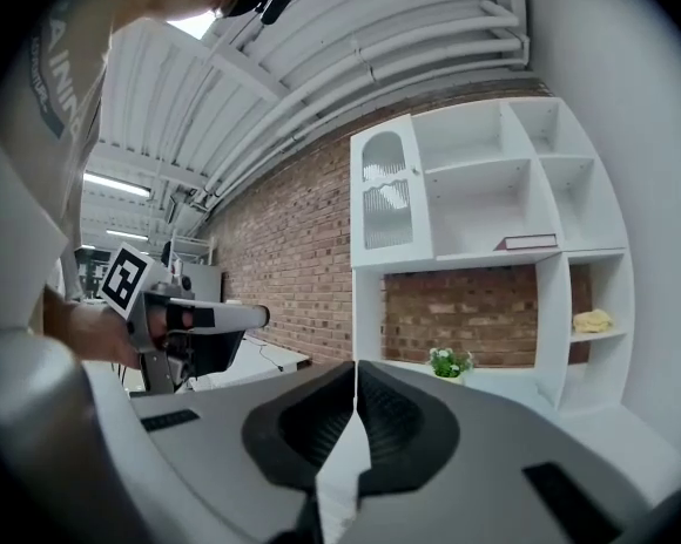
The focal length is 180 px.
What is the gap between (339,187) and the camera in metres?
1.16

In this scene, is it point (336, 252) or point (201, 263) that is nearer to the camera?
point (336, 252)

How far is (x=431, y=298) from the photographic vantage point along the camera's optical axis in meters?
0.76

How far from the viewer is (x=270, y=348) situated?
128.0cm

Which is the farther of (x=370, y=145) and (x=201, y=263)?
(x=201, y=263)

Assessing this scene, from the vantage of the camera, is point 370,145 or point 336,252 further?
point 336,252

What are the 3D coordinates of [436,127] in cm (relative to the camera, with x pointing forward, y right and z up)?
(59.4, 41.2, 65.1)

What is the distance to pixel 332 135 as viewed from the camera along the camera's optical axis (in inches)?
50.67

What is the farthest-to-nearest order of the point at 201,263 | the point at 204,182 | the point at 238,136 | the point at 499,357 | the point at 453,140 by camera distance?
1. the point at 201,263
2. the point at 204,182
3. the point at 238,136
4. the point at 453,140
5. the point at 499,357

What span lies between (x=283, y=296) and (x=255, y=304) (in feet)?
1.49

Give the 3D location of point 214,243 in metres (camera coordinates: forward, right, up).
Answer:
(2.533, -2.021, 0.459)

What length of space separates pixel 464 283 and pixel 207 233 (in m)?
3.91

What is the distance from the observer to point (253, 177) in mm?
1976

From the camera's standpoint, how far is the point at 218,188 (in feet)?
6.51

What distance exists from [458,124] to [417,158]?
335 mm

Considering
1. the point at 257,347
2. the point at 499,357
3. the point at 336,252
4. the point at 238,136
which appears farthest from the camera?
the point at 238,136

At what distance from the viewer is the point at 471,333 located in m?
0.63

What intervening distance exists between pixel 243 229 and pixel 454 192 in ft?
6.84

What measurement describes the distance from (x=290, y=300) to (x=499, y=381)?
1317mm

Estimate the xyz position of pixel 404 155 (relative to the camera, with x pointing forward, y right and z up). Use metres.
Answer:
(0.578, 0.236, 0.447)

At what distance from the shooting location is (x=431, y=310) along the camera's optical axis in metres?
0.75

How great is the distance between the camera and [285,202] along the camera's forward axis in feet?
4.92

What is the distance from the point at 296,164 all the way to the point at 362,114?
72.8 centimetres
